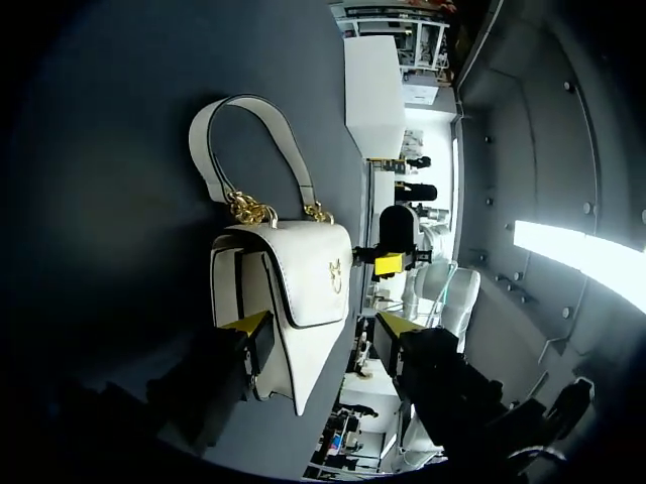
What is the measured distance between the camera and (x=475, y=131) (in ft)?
11.936

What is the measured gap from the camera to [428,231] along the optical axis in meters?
0.425

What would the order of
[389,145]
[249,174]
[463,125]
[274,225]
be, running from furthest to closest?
[463,125]
[389,145]
[249,174]
[274,225]

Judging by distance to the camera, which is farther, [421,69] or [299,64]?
[421,69]

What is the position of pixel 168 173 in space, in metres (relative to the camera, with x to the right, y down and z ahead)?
(-0.083, -0.036, 0.089)

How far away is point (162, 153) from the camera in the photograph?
0.082 metres

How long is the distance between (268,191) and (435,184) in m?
5.562

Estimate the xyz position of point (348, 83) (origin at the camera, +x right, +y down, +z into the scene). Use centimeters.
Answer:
(6.7, -40.6, 44.1)

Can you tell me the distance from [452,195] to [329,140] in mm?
5493

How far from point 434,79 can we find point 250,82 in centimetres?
482.2

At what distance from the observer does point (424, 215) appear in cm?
164.6

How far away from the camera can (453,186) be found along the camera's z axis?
461.1cm

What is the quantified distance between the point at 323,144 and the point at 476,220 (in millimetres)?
5201

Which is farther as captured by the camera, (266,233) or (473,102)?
(473,102)

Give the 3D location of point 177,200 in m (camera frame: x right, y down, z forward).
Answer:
(-0.081, -0.022, 0.098)

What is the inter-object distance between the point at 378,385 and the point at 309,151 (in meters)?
5.564

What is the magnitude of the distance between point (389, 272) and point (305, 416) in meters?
0.364

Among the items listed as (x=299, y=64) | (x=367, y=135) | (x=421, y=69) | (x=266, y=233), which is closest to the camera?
(x=266, y=233)

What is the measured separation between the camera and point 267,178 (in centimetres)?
18.8

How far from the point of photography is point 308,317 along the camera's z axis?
13.1 centimetres

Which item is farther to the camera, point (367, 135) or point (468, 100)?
point (468, 100)

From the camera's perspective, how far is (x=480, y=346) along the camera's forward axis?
10.679 feet

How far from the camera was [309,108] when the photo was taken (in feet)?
0.857
